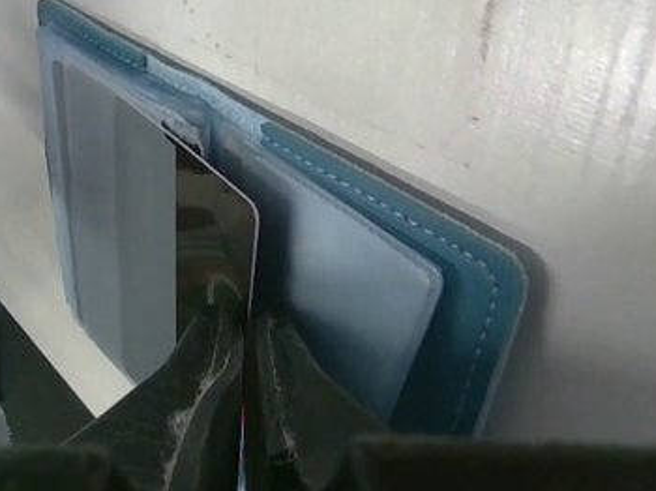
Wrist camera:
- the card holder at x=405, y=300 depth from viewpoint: 0.120 metres.
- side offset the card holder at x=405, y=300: Right by 0.027 metres.
